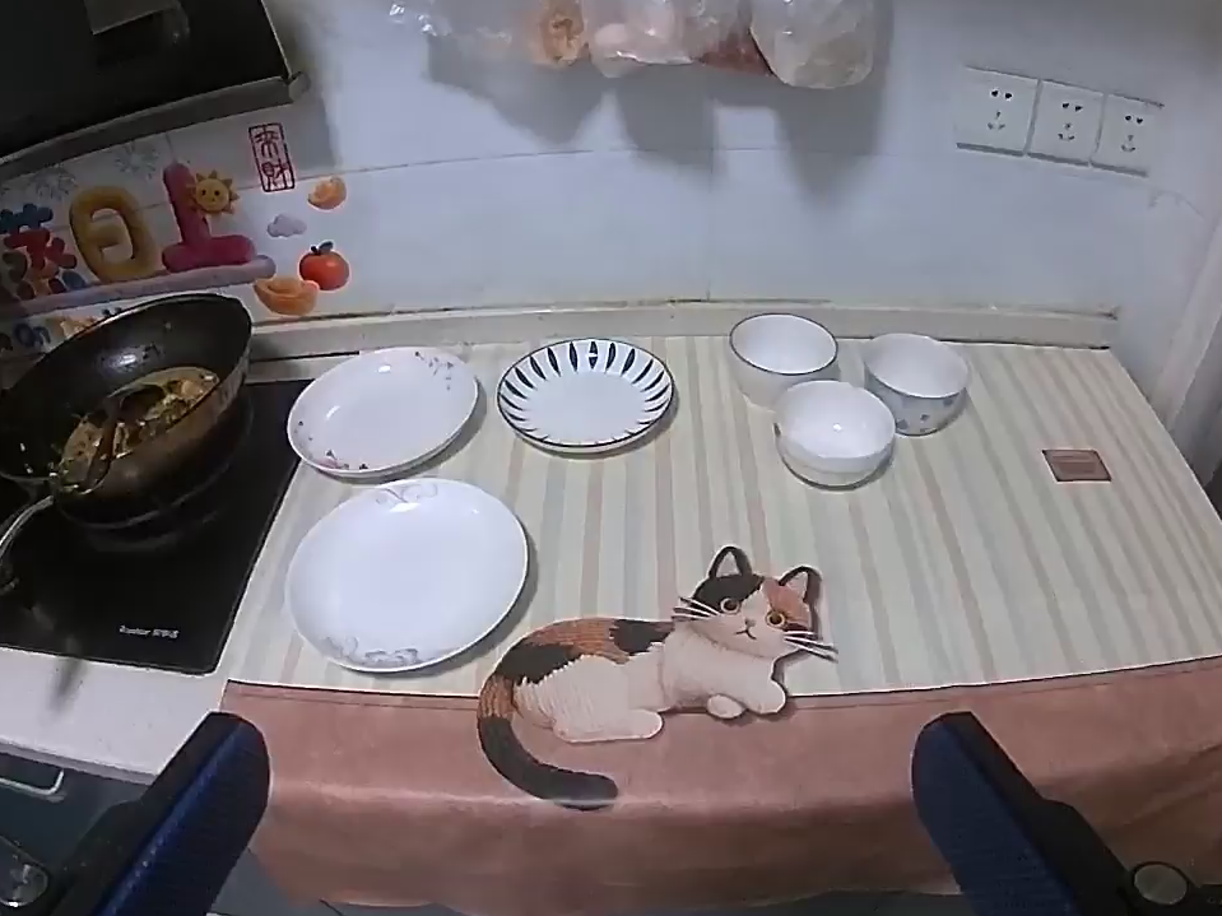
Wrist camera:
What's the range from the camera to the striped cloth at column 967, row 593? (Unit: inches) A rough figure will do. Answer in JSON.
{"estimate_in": 25}
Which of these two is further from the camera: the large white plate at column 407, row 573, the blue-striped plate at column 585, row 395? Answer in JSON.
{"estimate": "blue-striped plate"}
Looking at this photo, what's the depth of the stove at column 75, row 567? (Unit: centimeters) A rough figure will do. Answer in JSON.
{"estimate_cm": 70}
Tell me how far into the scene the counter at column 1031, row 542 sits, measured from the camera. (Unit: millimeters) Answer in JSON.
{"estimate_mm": 664}
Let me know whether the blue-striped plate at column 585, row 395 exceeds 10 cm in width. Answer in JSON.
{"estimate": true}
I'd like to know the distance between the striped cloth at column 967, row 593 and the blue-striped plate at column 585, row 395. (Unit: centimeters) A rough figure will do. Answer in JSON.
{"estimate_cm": 45}
